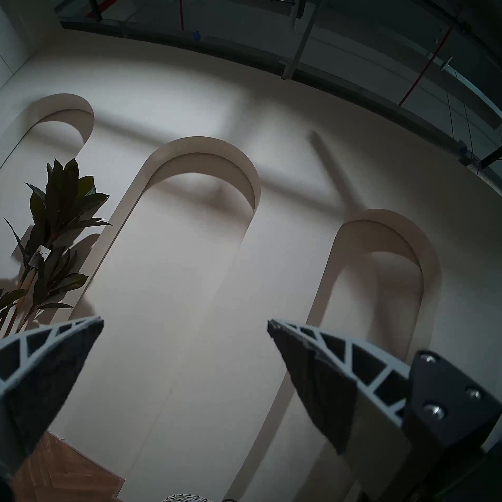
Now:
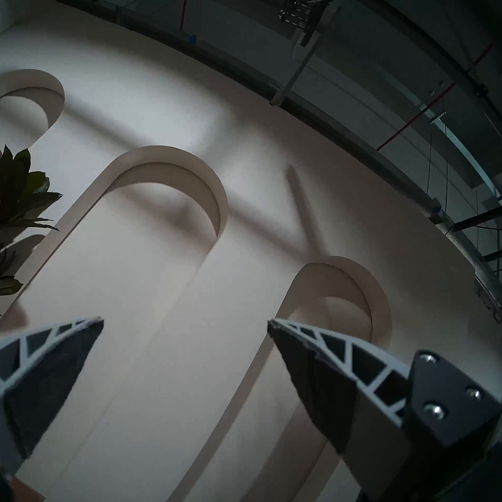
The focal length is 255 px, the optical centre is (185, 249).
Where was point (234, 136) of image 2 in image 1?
[253, 115]
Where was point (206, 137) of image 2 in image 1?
[227, 122]
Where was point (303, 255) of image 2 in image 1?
[340, 213]
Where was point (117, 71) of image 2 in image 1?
[135, 80]
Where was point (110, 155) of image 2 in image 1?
[143, 155]
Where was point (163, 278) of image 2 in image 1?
[210, 257]
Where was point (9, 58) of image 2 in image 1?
[35, 88]
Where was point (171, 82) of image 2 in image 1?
[185, 79]
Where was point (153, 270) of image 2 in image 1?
[199, 252]
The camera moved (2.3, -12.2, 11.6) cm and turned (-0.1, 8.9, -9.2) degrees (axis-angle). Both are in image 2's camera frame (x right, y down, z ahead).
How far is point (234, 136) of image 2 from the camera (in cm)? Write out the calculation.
Same point in image 1: (253, 115)
Lens distortion: too large to triangulate
Depth ≈ 168.0 cm
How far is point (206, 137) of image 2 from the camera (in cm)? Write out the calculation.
Same point in image 1: (227, 122)
Lens distortion: small
With the camera's turn undone = (227, 122) rotated by (0.1, -8.9, 9.2) degrees = (207, 129)
Shift in y = 129 - 137 = -8 px, too small to triangulate
Depth ≈ 164.3 cm
